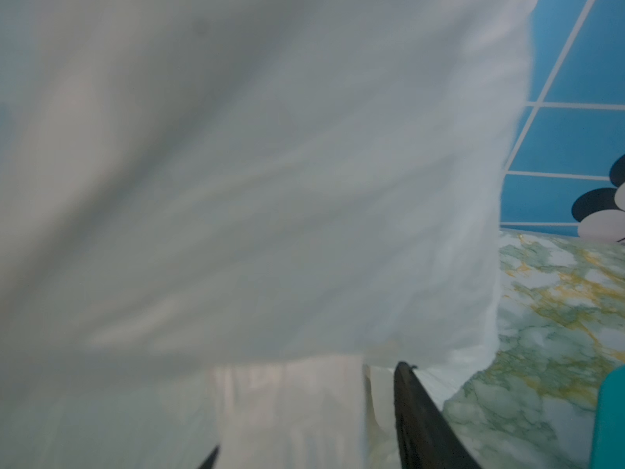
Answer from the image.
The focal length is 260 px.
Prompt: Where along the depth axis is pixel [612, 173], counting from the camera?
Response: 10.8 in.

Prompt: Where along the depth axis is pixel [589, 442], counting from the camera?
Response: 7.5 in.

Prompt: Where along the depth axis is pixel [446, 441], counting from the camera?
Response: 2.3 in.

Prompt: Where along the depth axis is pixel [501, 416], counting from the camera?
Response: 8.6 in.

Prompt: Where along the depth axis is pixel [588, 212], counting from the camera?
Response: 12.2 in.

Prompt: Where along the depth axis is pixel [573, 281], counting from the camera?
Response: 10.8 in.

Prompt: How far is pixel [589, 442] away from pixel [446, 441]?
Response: 10.1 in.

